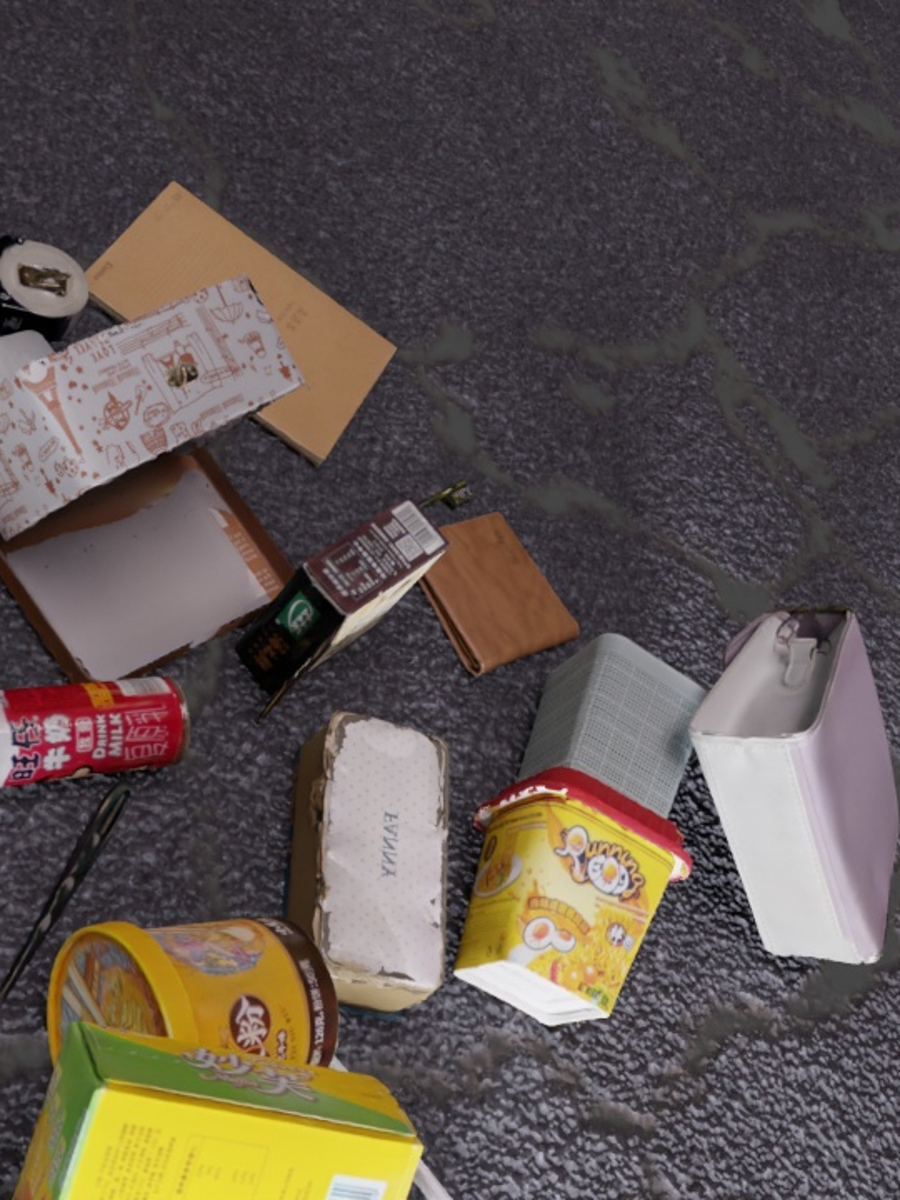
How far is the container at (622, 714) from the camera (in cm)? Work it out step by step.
Edges: (518, 775), (703, 691)
True size ~ 13.5 cm
Size in the image = sqrt((703 - 518)**2 + (775 - 691)**2) = 203 px
Focal length ~ 1530 px
Distance from the camera = focal length * true size / size in the image = 1530 * 13.5 / 203 = 101.7 cm
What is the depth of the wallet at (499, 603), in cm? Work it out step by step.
Edges: (453, 523), (527, 656)
True size ~ 10.8 cm
Size in the image = sqrt((527 - 453)**2 + (656 - 523)**2) = 152 px
Distance from the camera = focal length * true size / size in the image = 1530 * 10.8 / 152 = 108.7 cm
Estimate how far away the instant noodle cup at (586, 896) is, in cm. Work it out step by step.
Edges: (612, 787), (497, 998)
True size ~ 14.7 cm
Size in the image = sqrt((612 - 497)**2 + (998 - 787)**2) = 240 px
Distance from the camera = focal length * true size / size in the image = 1530 * 14.7 / 240 = 93.7 cm
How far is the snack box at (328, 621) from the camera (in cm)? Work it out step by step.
Edges: (246, 670), (429, 520)
True size ~ 14.8 cm
Size in the image = sqrt((429 - 246)**2 + (670 - 520)**2) = 237 px
Distance from the camera = focal length * true size / size in the image = 1530 * 14.8 / 237 = 95.5 cm
